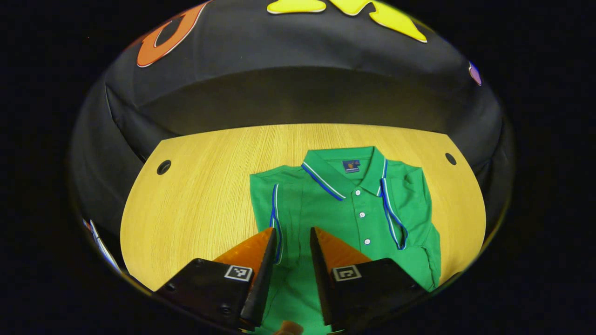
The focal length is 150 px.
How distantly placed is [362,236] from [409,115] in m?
0.353

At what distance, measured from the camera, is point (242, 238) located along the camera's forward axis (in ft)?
0.641

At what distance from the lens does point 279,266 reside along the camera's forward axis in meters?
0.163

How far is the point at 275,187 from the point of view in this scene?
0.818 feet

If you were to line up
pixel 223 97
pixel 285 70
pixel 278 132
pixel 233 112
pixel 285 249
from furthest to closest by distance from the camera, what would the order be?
pixel 278 132
pixel 233 112
pixel 223 97
pixel 285 70
pixel 285 249

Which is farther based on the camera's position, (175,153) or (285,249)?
(175,153)

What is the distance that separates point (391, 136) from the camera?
1.082 feet

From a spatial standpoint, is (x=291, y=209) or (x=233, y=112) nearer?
(x=291, y=209)

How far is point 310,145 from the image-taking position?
1.042 ft

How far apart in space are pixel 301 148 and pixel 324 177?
0.097 meters

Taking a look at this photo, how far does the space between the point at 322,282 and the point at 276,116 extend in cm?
33.8

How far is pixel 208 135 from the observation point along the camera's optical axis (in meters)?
0.369

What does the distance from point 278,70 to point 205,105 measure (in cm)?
19.4

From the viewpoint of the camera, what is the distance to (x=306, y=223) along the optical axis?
0.206m

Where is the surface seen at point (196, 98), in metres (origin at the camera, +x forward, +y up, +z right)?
(0.246, 0.193, -0.233)

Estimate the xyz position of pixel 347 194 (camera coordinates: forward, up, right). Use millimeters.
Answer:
(229, -41, 81)

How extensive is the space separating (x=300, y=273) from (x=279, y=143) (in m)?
0.285

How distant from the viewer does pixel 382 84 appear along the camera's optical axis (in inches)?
8.58

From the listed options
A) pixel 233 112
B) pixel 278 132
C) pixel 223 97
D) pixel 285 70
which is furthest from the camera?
pixel 278 132

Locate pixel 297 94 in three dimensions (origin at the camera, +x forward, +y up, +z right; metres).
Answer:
(0.262, 0.177, 0.001)

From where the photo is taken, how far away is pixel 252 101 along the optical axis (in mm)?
276

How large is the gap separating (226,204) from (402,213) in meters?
0.303

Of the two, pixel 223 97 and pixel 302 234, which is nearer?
pixel 302 234
